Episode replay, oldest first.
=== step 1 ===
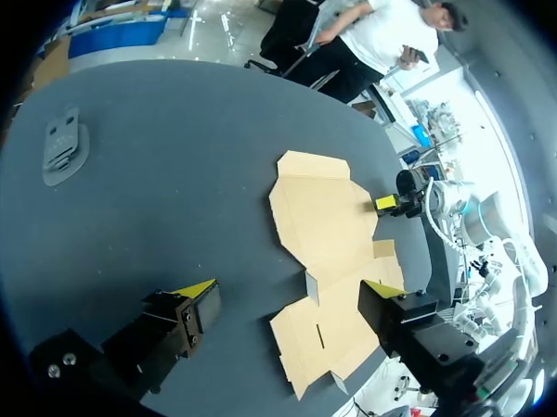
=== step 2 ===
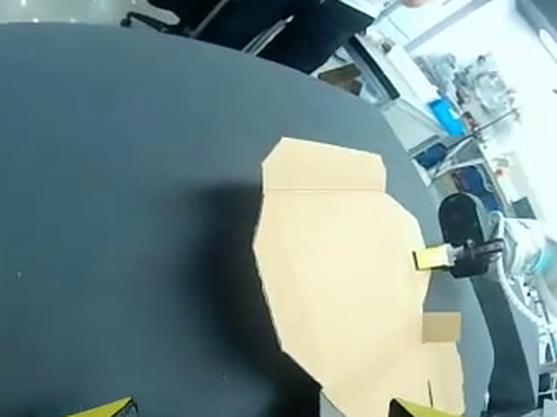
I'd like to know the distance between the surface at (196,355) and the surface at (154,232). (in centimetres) 9.2cm
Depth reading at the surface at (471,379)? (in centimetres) 50.3cm
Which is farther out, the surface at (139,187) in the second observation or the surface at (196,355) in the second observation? the surface at (139,187) in the second observation
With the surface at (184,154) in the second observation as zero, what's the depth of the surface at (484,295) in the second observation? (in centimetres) 75.9cm
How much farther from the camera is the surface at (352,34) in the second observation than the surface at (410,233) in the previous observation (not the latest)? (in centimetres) 67.2cm
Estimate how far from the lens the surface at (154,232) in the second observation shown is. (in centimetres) 24.0cm
